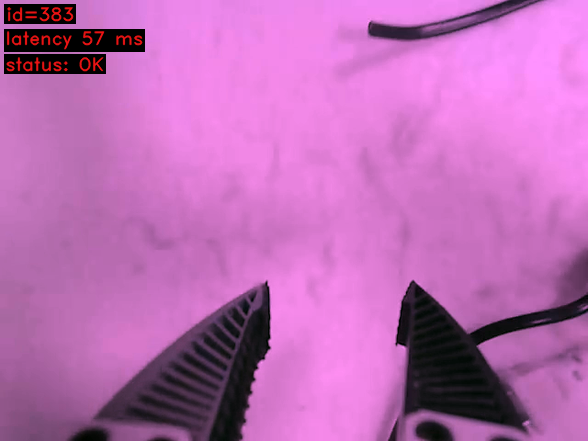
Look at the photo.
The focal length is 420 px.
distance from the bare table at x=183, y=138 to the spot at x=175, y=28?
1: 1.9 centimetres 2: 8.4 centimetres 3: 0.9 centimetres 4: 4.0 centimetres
4
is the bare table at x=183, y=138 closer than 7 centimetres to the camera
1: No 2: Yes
1
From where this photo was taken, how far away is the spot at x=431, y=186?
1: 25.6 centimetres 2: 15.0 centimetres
2
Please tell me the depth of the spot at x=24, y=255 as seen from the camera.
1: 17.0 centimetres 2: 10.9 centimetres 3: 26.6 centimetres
1
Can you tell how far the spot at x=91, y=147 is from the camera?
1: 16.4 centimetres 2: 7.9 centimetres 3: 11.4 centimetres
1
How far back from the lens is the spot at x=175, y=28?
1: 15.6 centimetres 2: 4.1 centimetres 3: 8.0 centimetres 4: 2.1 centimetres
1
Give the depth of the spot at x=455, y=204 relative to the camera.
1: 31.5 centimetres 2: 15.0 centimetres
2
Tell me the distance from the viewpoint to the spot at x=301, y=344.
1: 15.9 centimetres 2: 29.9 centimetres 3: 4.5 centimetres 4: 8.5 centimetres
1
